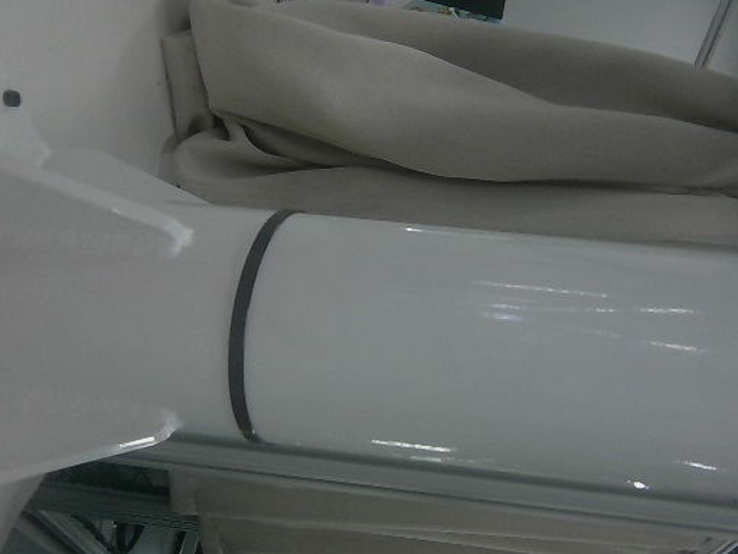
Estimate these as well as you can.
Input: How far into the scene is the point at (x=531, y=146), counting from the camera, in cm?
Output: 63.4 cm
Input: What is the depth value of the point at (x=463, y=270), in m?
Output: 0.297 m
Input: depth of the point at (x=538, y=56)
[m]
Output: 0.685 m
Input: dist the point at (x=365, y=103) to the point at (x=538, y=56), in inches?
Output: 7.9 in
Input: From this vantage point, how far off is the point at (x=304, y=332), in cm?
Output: 29.0 cm
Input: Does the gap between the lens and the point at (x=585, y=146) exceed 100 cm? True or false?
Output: false
